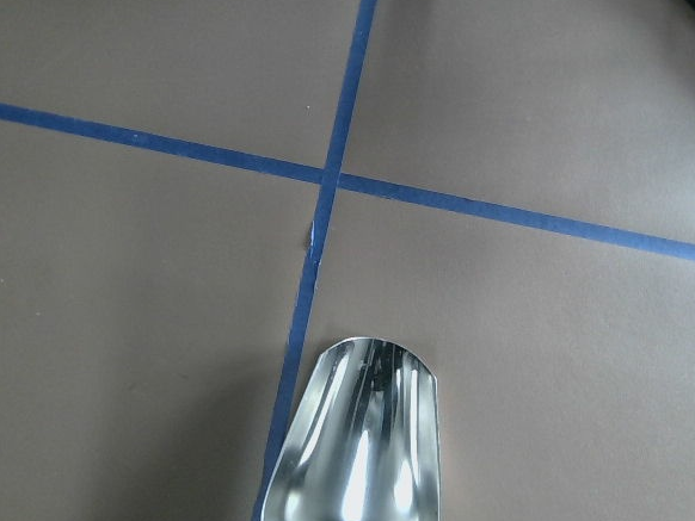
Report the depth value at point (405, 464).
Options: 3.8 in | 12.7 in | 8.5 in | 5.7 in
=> 12.7 in
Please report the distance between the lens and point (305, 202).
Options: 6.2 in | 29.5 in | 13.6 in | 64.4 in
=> 13.6 in
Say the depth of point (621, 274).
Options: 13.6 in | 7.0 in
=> 13.6 in
